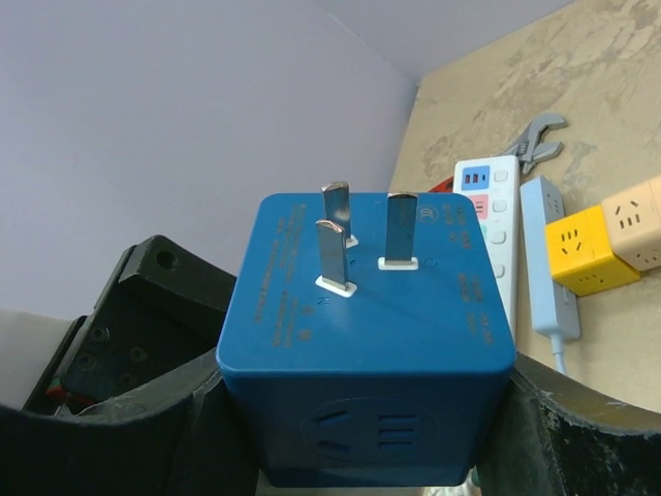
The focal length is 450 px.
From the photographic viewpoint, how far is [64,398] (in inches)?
5.59

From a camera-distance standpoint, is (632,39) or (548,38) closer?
(632,39)

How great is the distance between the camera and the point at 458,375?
0.274 ft

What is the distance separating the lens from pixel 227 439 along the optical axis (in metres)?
0.10

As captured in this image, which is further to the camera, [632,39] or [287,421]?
[632,39]

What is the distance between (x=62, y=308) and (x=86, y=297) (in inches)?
1.05

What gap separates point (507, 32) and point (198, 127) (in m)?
0.49

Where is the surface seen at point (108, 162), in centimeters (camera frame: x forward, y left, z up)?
(58.3, 27.2, 10.5)

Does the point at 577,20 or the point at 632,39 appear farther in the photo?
the point at 577,20

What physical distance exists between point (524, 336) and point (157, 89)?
1.810 ft

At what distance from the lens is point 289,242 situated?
0.11 meters

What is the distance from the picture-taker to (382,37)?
782 millimetres

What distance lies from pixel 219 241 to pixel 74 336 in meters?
0.50

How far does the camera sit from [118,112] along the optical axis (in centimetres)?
59.1

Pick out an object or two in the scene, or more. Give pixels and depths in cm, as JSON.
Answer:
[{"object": "white power strip", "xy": [500, 238], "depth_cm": 49.5}, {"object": "blue plastic cube plug", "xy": [363, 341], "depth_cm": 8.9}, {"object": "yellow cube socket", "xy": [577, 248], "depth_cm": 38.3}, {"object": "peach cube socket", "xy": [652, 222], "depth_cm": 32.6}]

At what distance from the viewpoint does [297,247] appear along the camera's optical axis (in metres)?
0.11

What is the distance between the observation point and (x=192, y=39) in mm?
643

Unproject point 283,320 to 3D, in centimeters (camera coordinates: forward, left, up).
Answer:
(9.4, 0.9, -1.5)
